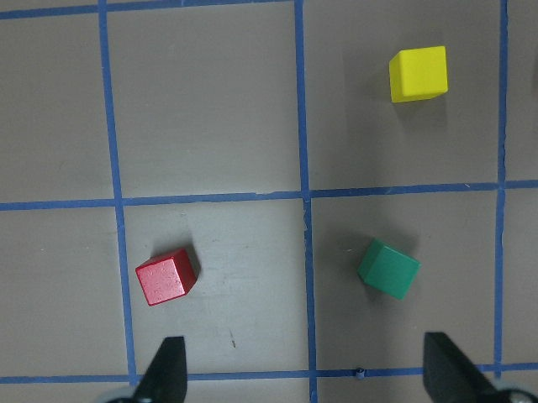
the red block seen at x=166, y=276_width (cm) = 6.8
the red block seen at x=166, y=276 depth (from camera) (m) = 0.473
